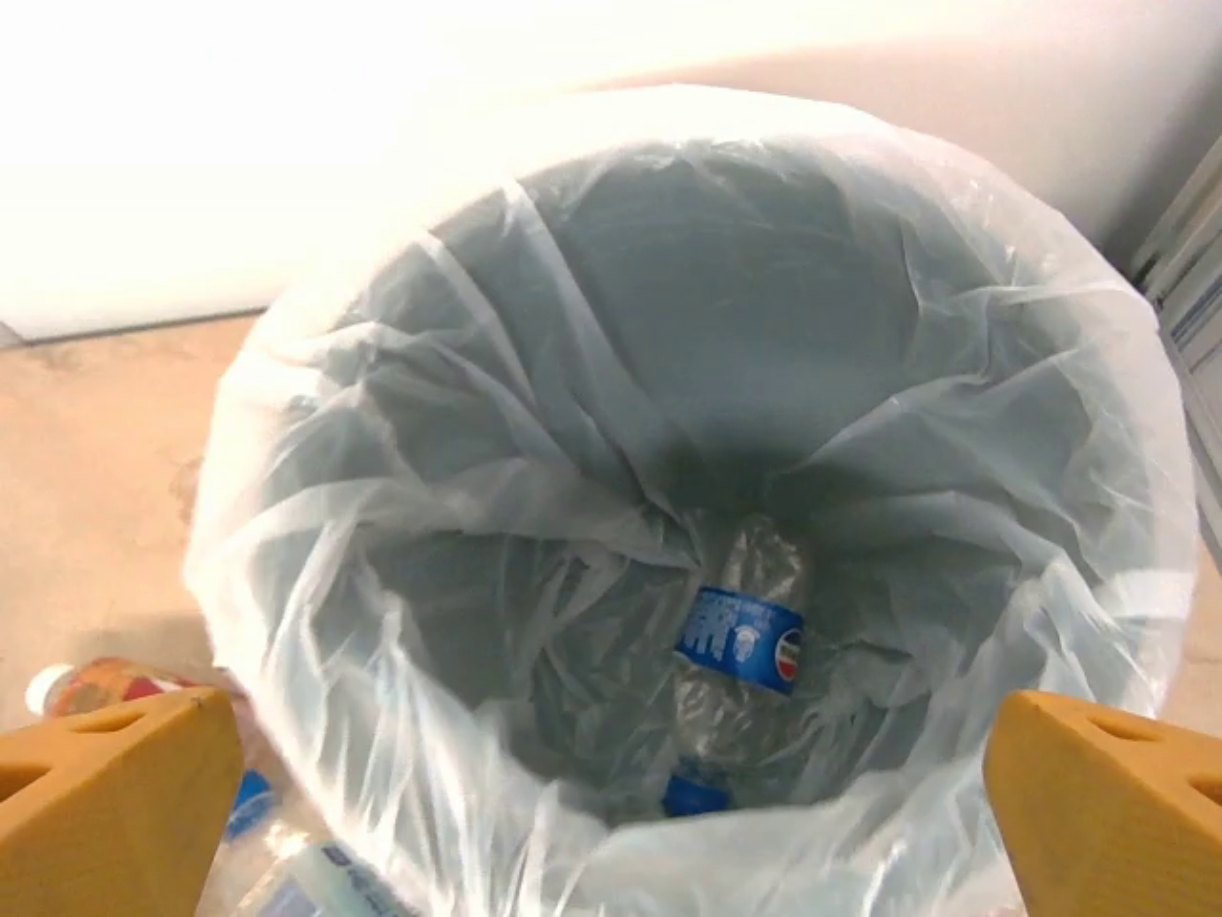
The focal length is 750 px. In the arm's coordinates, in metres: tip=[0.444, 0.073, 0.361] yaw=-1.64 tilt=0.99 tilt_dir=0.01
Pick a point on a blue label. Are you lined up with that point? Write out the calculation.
Blue label: at (741, 640)
Where the gripper would land, going straight down: (656, 793)
Gap right in the picture ~ 0.033 m
Gap up in the picture ~ 0.090 m
Picture right, in the arm's axes = (cos(yaw), sin(yaw)) = (cos(-1.64), sin(-1.64)) = (-0.069, -0.998)
Picture up, in the arm's axes = (-sin(yaw), cos(yaw)) = (0.998, -0.069)
Move = gap right * picture right + gap up * picture up = 0.033 * (-0.069, -0.998) + 0.090 * (0.998, -0.069) = (0.088, -0.039) m
Goal = tip + move = (0.444, 0.073) + (0.088, -0.039) = (0.532, 0.034) m
Length of the move = sqrt(0.088**2 + (-0.039)**2) = 0.096 m
Lined up (within 0.02 m)? 0.096 >= 0.02, so no
